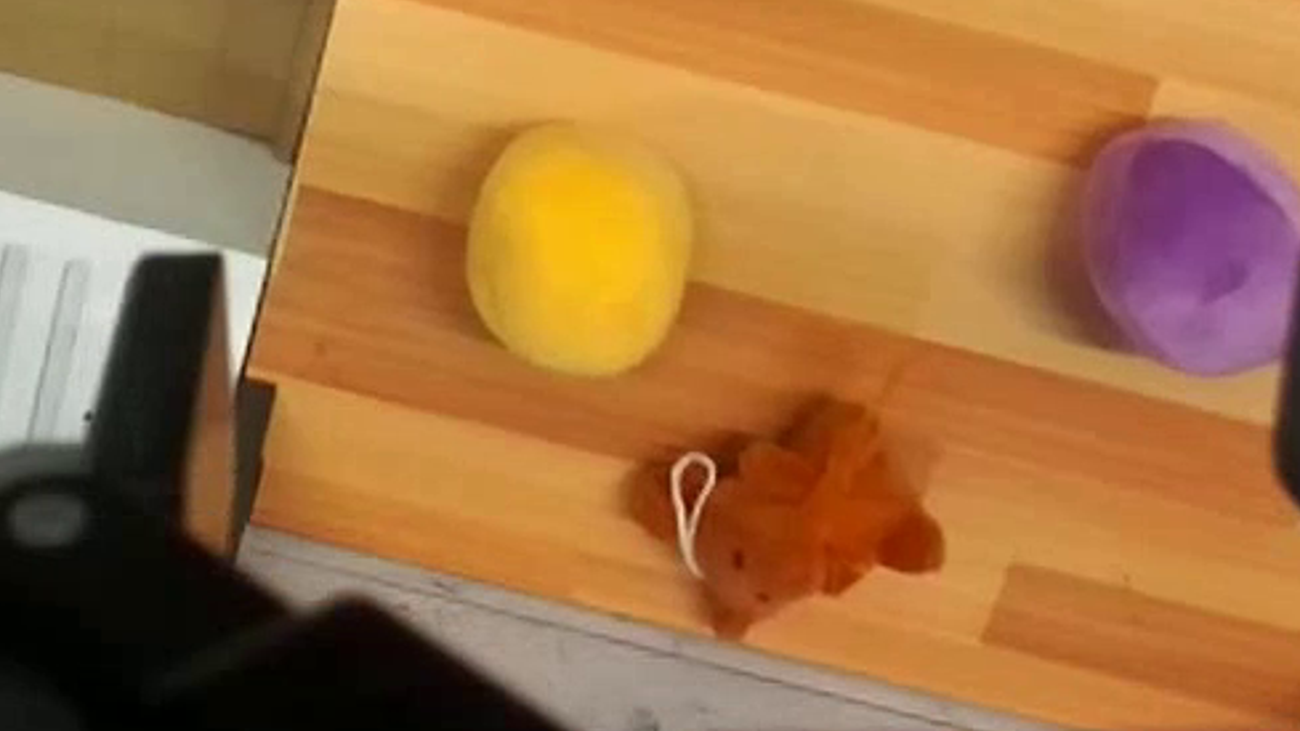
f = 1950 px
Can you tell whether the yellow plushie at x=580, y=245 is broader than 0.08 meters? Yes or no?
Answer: No.
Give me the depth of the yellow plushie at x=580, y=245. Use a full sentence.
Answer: From where the picture was taken, the yellow plushie at x=580, y=245 is about 51.0 centimeters away.
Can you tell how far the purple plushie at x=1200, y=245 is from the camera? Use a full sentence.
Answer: The camera sees the purple plushie at x=1200, y=245 at a depth of 49.0 centimeters.
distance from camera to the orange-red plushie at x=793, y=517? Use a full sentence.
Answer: From the viewpoint of this photo, the orange-red plushie at x=793, y=517 is 54.0 centimeters away.
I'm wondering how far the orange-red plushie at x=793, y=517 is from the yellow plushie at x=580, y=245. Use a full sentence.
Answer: The actual distance between the yellow plushie at x=580, y=245 and the orange-red plushie at x=793, y=517 is close to 10.3 centimeters.
